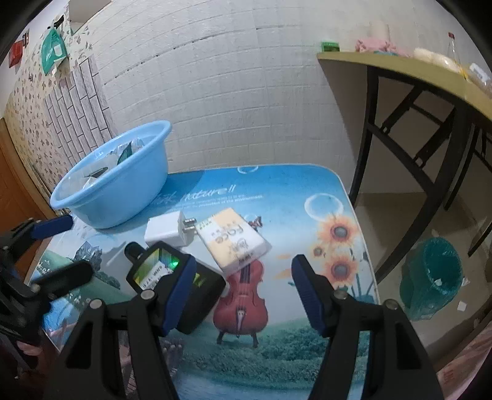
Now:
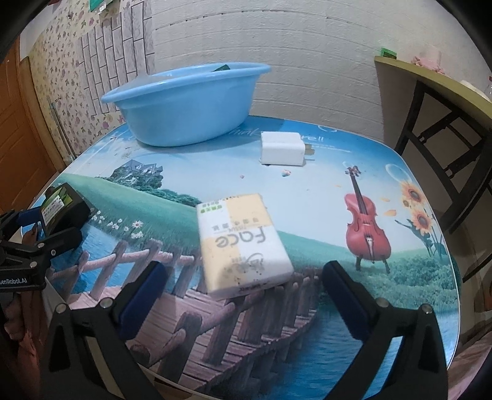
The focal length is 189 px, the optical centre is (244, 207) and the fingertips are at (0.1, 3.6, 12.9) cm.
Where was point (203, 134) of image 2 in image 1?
[128, 214]
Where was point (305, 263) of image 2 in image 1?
[174, 335]
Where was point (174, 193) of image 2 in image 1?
[106, 275]
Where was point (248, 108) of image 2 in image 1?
[167, 171]
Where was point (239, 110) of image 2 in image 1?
[155, 180]
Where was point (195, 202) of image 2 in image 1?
[116, 283]
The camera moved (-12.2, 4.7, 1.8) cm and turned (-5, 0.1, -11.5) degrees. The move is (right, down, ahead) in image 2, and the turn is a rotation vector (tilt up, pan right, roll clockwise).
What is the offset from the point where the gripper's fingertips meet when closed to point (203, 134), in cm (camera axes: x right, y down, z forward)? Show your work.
Match in image 1: (128, 214)
Lens distortion: too large to triangulate
Depth ≈ 21.5 cm
Right of the camera ≈ -5.0 cm
Down from the camera ≈ -8.8 cm
Offset = (right, down, depth) - fingertips = (-5.0, -8.8, 21.5) - (0.1, 3.6, 12.9) = (-5.1, -12.4, 8.6) cm
If I closed now, would that point be between the fingertips? no
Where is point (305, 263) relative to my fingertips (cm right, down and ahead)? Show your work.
Match in image 1: (174, 335)
Lens distortion: too large to triangulate
Depth ≈ 11.8 cm
Right of the camera ≈ 4.1 cm
Down from the camera ≈ 3.8 cm
Offset = (right, down, depth) - fingertips = (4.1, 3.8, 11.8) - (0.1, 3.6, 12.9) = (4.0, 0.2, -1.1) cm
If I closed now, would that point be between the fingertips? maybe
